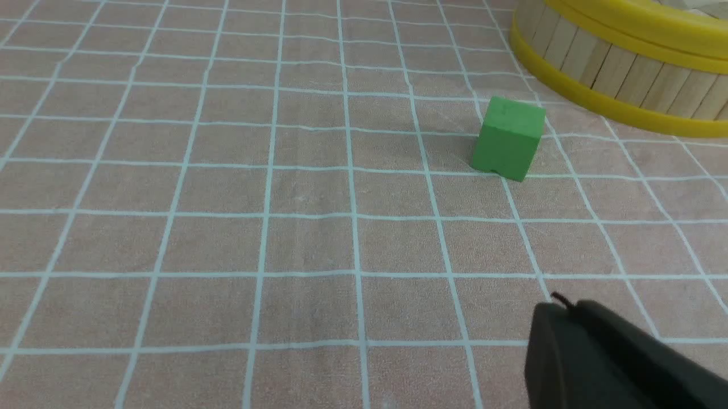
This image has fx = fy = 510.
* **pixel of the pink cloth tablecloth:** (227,245)
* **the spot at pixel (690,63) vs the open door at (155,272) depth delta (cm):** can't see any open door
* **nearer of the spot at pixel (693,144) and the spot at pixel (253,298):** spot at pixel (253,298)
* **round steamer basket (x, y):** (614,73)
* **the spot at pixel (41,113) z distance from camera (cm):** 31.1
